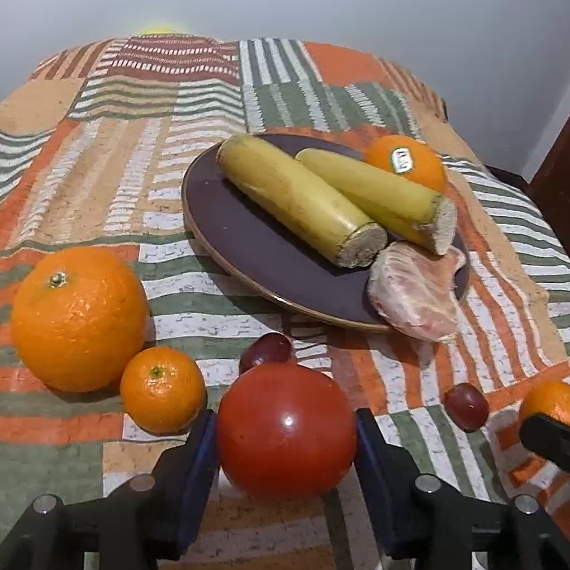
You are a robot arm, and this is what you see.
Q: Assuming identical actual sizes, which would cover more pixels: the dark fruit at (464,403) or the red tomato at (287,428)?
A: the red tomato
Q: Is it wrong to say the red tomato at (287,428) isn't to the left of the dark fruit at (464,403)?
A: yes
